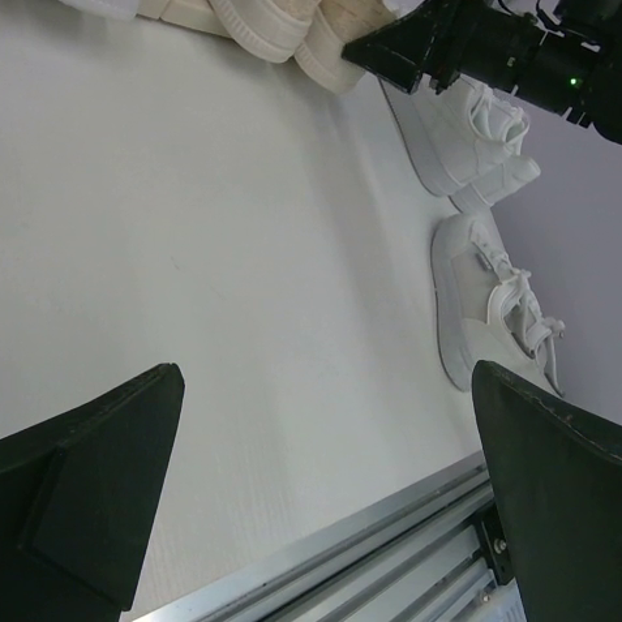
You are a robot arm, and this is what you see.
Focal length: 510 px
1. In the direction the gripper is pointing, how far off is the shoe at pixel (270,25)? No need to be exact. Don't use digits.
three hundred sixty-eight millimetres
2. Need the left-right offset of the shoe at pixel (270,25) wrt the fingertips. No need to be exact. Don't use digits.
forty-eight millimetres left
